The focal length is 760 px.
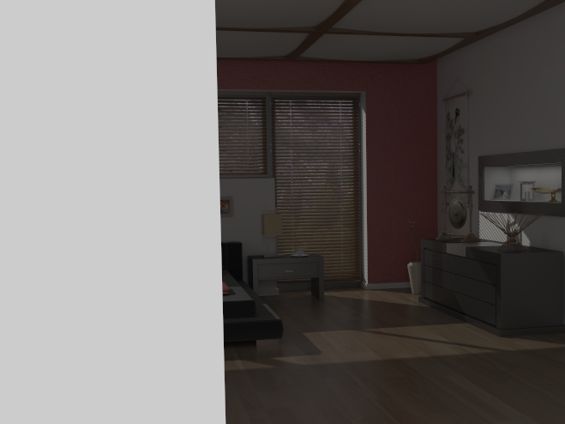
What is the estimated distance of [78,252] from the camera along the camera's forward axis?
4.43 feet

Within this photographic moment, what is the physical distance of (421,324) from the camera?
6023mm

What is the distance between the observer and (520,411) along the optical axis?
3644 mm

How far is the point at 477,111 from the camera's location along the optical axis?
7113 mm

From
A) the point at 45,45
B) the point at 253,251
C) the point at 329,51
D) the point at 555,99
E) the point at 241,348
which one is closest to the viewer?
the point at 45,45

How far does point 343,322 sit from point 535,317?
1539mm

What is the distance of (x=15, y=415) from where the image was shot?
134 cm

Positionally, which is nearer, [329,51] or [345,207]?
[329,51]

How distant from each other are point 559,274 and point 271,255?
2.92 m

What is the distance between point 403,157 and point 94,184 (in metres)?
6.96

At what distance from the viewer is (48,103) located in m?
1.33

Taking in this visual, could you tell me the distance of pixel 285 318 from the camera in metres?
6.42

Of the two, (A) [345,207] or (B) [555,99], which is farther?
(A) [345,207]

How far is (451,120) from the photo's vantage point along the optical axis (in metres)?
7.71

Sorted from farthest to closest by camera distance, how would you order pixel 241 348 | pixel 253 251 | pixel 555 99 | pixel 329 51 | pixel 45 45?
pixel 253 251 → pixel 329 51 → pixel 555 99 → pixel 241 348 → pixel 45 45

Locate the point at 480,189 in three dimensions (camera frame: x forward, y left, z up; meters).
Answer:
(7.04, -1.86, 0.21)

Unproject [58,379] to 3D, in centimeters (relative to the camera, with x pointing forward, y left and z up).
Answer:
(135, 39, -29)

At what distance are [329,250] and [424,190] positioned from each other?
1216mm

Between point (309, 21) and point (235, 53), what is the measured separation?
1.35 meters

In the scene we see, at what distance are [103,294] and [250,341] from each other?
13.9 feet

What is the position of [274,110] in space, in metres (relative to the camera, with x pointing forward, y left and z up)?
(8.08, 0.08, 1.07)

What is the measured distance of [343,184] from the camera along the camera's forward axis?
8.19 m

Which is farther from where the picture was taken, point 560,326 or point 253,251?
point 253,251
